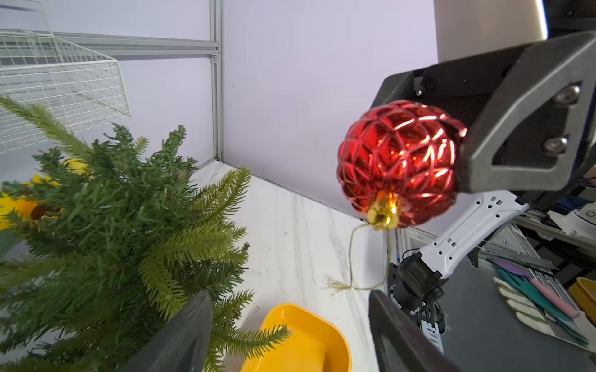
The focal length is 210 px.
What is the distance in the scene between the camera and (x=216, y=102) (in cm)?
80.4

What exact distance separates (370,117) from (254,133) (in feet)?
2.521

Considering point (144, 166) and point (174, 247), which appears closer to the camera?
point (174, 247)

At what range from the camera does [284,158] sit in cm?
82.4

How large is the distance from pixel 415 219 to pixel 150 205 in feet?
0.615

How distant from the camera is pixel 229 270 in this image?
22.3 centimetres

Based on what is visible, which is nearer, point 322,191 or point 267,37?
point 267,37

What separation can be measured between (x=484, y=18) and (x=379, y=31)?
523 mm

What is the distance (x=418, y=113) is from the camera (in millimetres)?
91

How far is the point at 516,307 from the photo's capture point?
0.586m

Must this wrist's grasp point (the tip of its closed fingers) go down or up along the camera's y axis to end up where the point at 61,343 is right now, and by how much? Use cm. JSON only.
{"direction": "down", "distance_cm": 10.4}

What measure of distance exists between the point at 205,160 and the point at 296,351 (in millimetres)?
722

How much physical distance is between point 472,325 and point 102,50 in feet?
3.374

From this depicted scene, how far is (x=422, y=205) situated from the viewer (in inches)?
3.44

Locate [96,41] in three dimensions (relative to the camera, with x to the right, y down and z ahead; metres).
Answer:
(-0.381, -0.258, 0.403)

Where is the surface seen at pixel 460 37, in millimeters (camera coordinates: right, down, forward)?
(113, -92, 141)

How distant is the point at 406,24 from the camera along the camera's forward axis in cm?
52.9

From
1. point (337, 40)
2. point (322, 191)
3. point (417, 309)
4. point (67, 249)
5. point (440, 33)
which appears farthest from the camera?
point (322, 191)

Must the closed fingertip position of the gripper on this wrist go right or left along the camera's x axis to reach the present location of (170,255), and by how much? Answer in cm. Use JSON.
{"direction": "left", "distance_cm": 9.7}

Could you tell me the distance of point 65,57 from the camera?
364mm

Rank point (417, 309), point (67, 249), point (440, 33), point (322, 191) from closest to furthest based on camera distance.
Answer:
point (440, 33) → point (67, 249) → point (417, 309) → point (322, 191)

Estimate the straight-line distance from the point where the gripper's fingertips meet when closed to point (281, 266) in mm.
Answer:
480

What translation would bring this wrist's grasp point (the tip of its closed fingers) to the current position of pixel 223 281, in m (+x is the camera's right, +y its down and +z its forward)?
(-0.076, 0.048, 0.130)

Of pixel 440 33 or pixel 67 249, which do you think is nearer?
pixel 440 33

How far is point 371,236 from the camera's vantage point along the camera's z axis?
2.318 ft

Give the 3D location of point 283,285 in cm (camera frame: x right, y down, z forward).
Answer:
(-2.5, 23.3, 51.0)

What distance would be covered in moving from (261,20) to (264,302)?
29.37 inches
